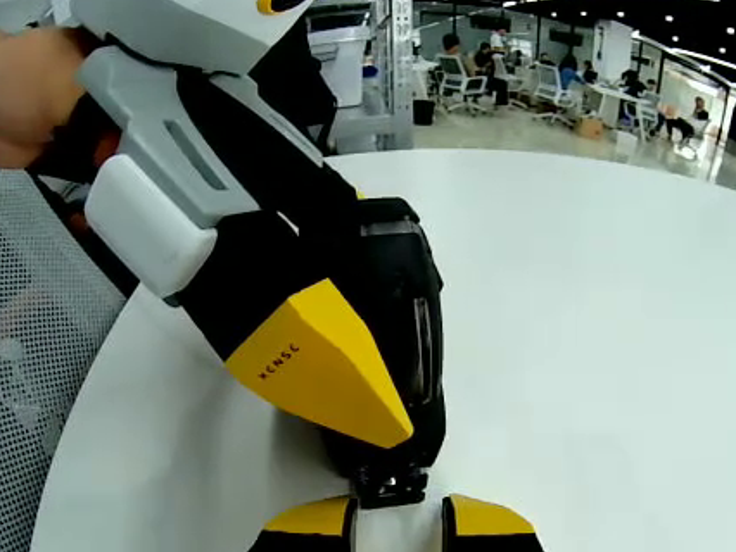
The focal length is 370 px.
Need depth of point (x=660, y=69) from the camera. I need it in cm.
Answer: 328 centimetres
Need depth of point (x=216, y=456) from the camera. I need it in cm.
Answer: 14 centimetres
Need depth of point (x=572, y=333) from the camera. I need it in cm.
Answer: 18 centimetres
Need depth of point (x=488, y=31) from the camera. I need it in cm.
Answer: 436 centimetres
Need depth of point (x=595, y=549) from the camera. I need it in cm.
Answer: 9 centimetres
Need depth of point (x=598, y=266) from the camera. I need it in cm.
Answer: 24 centimetres
